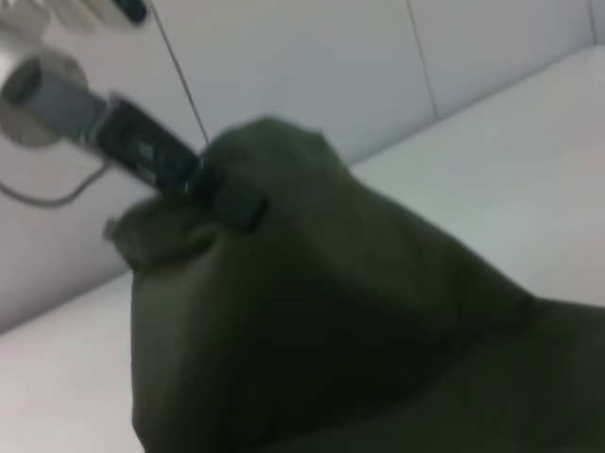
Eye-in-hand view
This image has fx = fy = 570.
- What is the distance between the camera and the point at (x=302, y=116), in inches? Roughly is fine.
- It's 34 inches away.
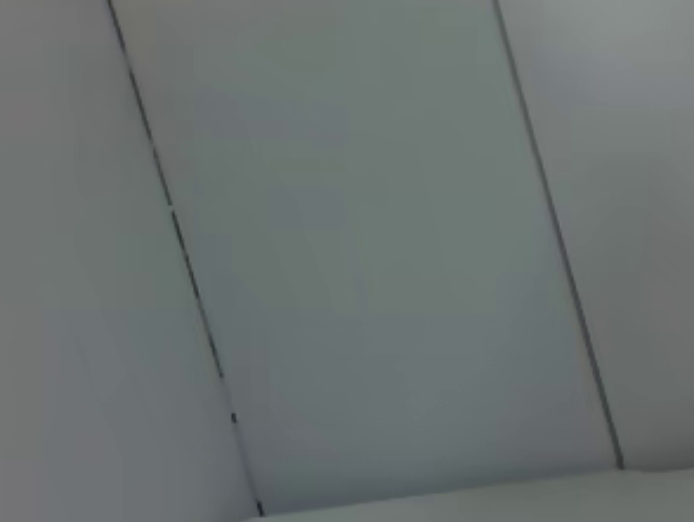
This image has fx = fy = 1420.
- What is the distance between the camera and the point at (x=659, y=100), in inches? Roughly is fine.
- It's 41 inches away.
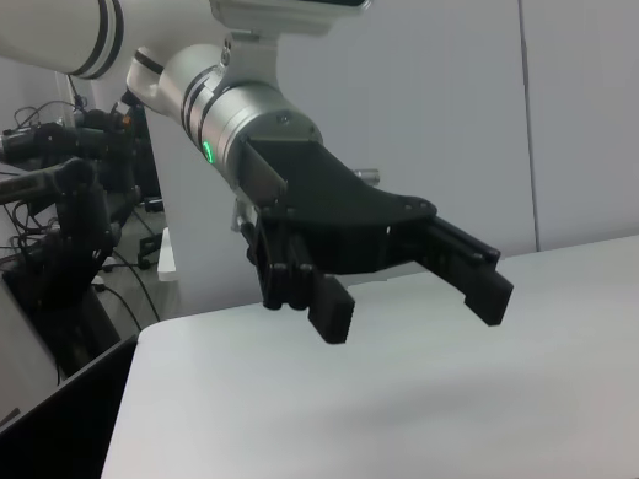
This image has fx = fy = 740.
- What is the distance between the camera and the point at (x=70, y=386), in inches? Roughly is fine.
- It's 25 inches away.
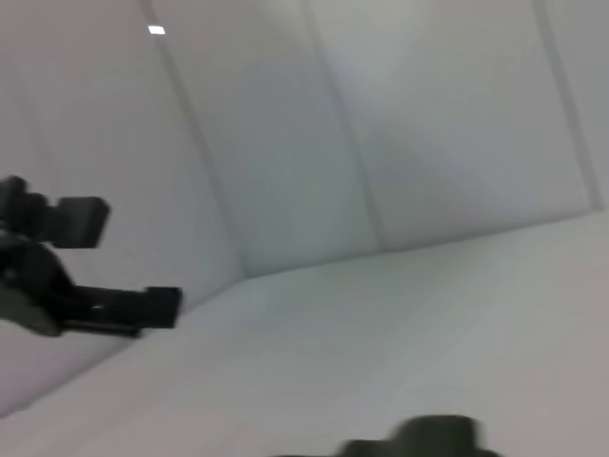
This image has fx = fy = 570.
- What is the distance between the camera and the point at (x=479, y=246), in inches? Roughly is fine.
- It's 40 inches away.
